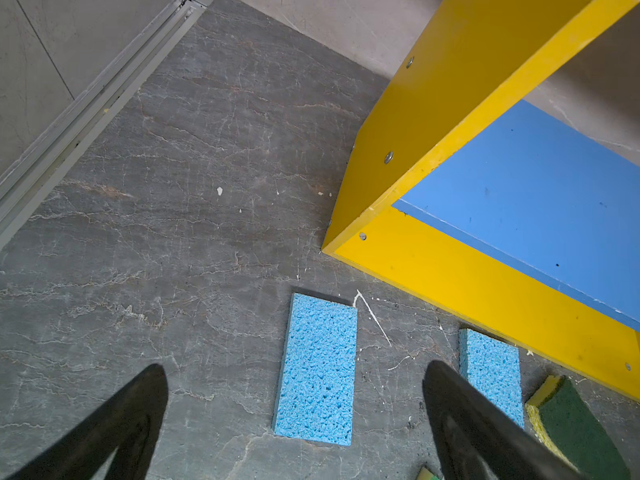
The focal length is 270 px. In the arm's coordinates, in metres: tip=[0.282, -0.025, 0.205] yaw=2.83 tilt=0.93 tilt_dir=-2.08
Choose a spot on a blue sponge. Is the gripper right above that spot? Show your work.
Blue sponge: pixel (315, 397)
Going straight down, the gripper lands at: (244, 370)
Error right in the image ≈ 0.068 m
Error up in the image ≈ -0.023 m
Image right, in the arm's axes = (cos(yaw), sin(yaw)) = (cos(2.83), sin(2.83)) = (-0.952, 0.307)
Image up, in the arm's axes = (-sin(yaw), cos(yaw)) = (-0.307, -0.952)
Move = error right × image right + error up × image up = 0.068 × (-0.952, 0.307) + (-0.023) × (-0.307, -0.952) = (-0.058, 0.043) m
Target = tip + move = (0.282, -0.025) + (-0.058, 0.043) = (0.224, 0.018) m
Distance to move = √((-0.058)² + 0.043²) = 0.072 m
Lined up (within 0.02 m)? 0.072 ≥ 0.02, so no
